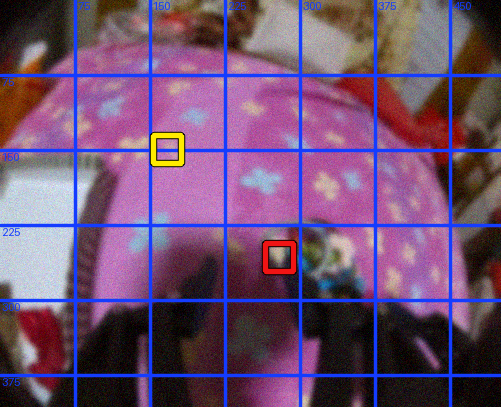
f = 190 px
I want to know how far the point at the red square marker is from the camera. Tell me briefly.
16 cm or so.

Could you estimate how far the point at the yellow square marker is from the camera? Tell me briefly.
About 19 cm from the camera.

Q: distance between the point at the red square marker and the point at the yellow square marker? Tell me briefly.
Just about 16 cm.

